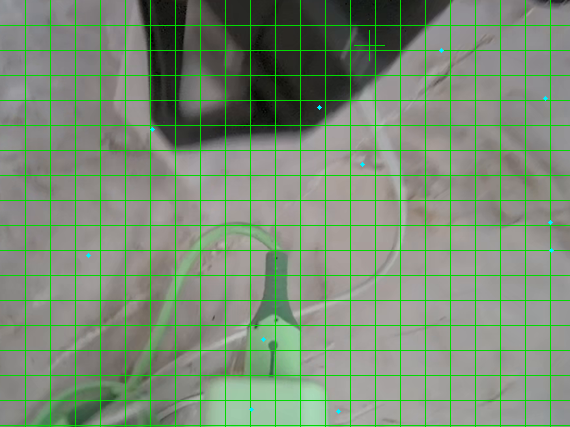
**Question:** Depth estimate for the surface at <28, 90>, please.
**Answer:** 11.8 in

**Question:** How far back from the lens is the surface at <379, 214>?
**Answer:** 9.8 in

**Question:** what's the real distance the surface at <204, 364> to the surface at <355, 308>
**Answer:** 3.2 in

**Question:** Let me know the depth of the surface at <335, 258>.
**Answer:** 9.2 in

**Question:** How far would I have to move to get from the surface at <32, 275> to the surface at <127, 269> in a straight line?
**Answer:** 2.1 in

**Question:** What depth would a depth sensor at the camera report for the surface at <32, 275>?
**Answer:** 9.1 in

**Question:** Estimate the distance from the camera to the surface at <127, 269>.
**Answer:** 9.1 in

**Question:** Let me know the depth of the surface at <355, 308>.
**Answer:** 8.7 in

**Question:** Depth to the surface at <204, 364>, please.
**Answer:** 8.1 in

